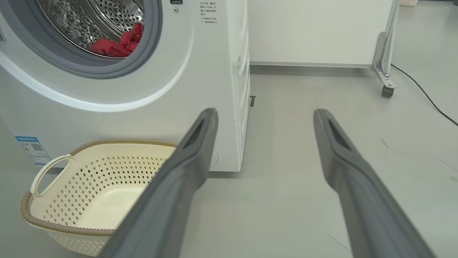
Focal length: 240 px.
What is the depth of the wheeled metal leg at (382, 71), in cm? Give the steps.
Actual size: about 27.2 cm
Edges: (378, 37), (386, 97)
Size in the image = sqrt((386 - 378)^2 + (97 - 37)^2) = 61 px
Distance = focal length * actual size / size in the image = 240 * 27.2 / 61 = 107.0 cm
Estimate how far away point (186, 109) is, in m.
0.547
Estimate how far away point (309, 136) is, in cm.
83.3
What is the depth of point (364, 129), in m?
0.859
